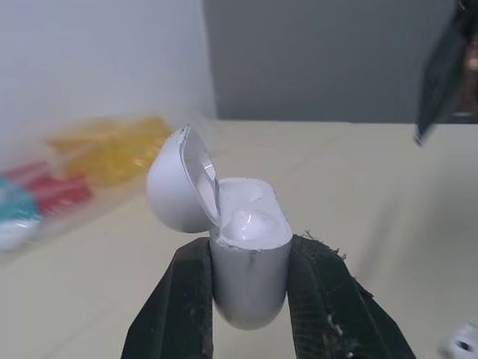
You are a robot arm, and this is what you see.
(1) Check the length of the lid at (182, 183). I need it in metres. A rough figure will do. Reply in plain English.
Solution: From one end to the other, the lid at (182, 183) is roughly 0.03 m.
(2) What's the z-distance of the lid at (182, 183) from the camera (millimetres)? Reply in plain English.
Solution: From where the picture was taken, the lid at (182, 183) is about 81 mm away.
